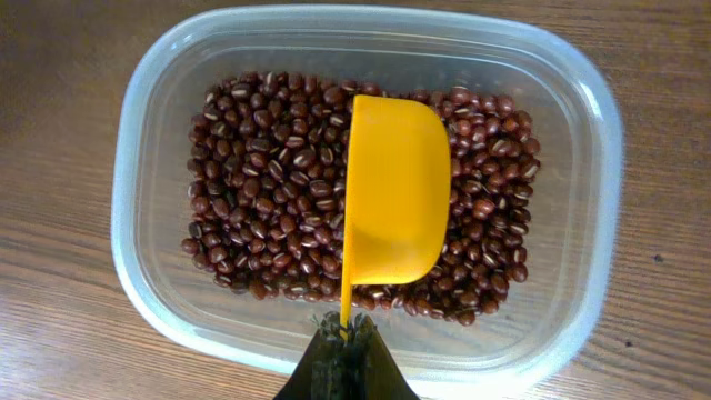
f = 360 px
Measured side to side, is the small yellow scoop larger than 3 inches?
No
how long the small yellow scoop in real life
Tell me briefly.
Approximately 2.2 inches.
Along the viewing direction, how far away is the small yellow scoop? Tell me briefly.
It's 4.0 inches away.
